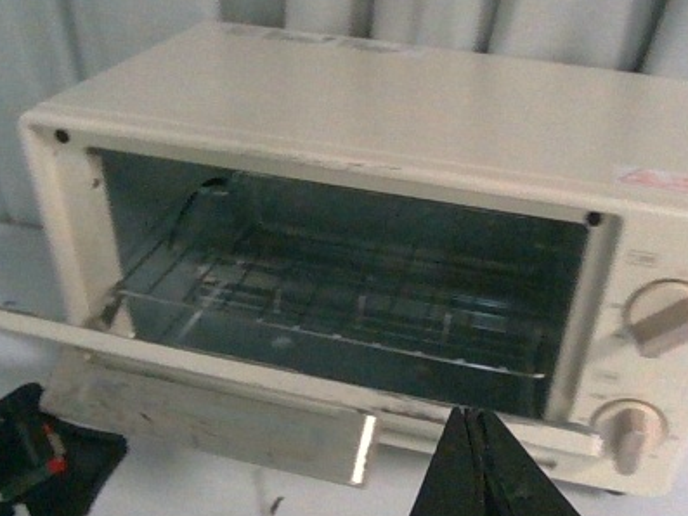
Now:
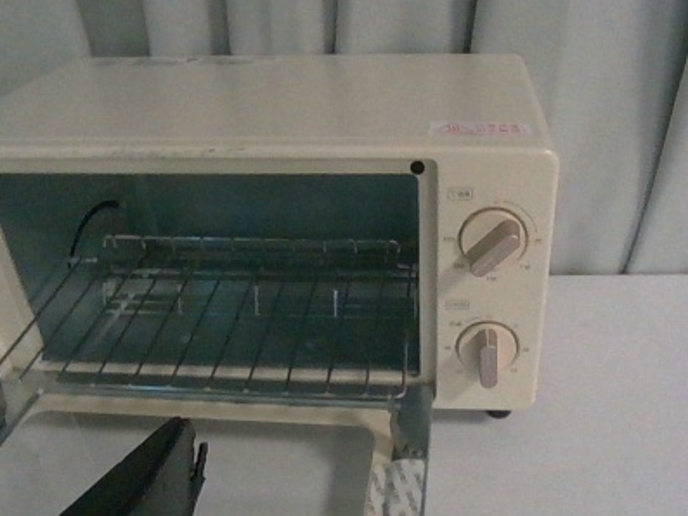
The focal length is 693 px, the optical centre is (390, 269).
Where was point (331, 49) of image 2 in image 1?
[485, 45]
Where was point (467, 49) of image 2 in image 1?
[639, 67]
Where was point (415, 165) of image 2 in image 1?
[591, 216]
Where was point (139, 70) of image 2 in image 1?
[272, 44]
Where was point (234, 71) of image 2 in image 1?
[378, 60]
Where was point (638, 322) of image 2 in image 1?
out of view
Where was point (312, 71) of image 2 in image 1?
[465, 73]
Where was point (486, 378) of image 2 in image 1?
[623, 464]
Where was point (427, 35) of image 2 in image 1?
[596, 44]
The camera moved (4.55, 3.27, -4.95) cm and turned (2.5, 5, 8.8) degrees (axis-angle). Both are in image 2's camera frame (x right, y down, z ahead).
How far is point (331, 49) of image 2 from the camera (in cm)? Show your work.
Match in image 1: (485, 45)
Lens distortion: small
Without the rotation = (485, 45) rotated by (-2.5, -5, -8.8) degrees = (391, 72)
Disparity in x = 391 − 331 = 60 px
Pixels from centre = 391 − 390 = 1 px
Depth = (focal length × move right − pixels from centre × move ahead) ÷ disparity = (693 × 4.55 − 1 × (-4.95)) ÷ 60 = (3153.15 − (-4.95)) ÷ 60 = 3158.1 ÷ 60 = 52.6 cm
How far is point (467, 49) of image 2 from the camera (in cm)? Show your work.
Match in image 1: (639, 67)
Lens distortion: small
Without the rotation = (639, 67) rotated by (-2.5, -5, -8.8) degrees = (540, 74)
Disparity in x = 540 − 467 = 73 px
Pixels from centre = 540 − 390 = 150 px
Depth = (focal length × move right − pixels from centre × move ahead) ÷ disparity = (693 × 4.55 − 150 × (-4.95)) ÷ 73 = (3153.15 − (-742.5)) ÷ 73 = 3895.65 ÷ 73 = 53.4 cm
